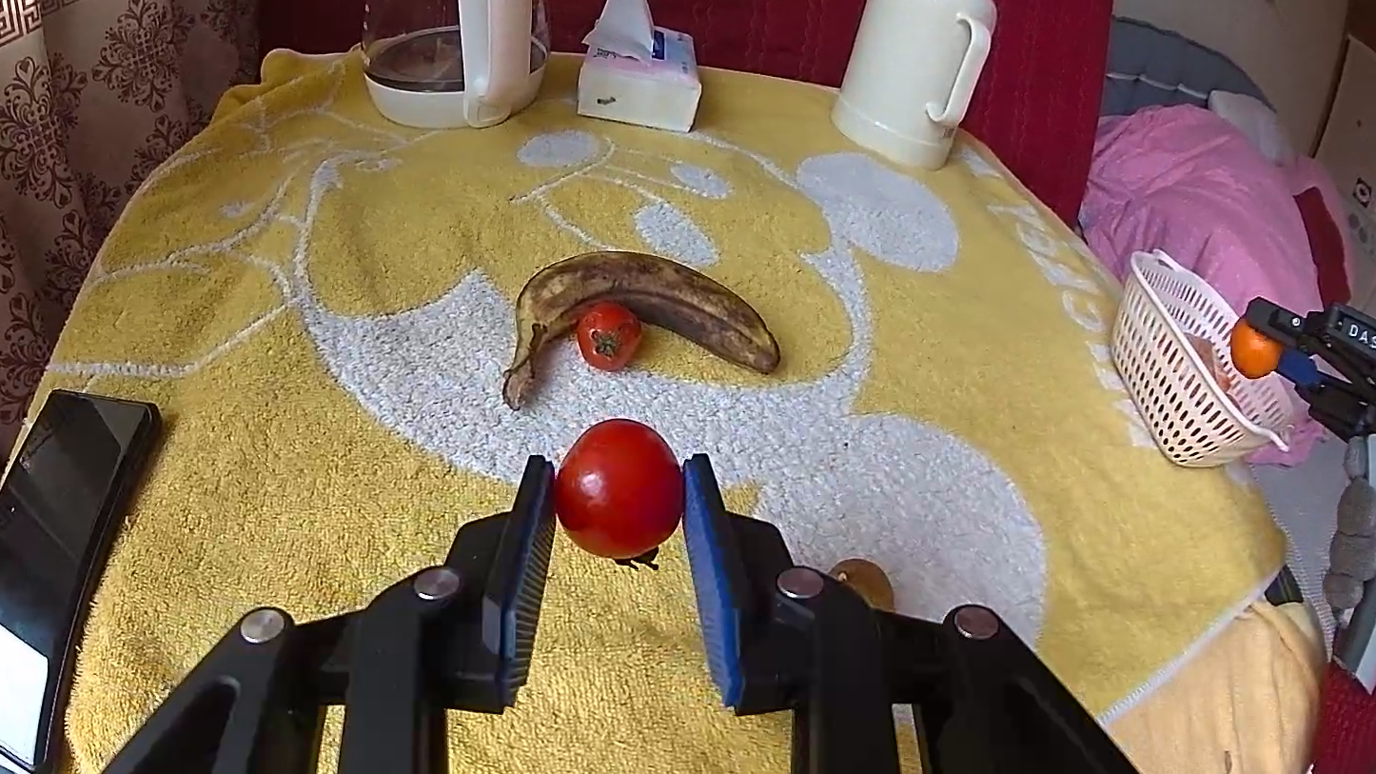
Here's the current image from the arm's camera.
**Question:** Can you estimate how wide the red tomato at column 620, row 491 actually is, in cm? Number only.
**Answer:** 2.7

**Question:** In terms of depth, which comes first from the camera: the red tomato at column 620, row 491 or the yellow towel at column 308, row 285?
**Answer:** red tomato

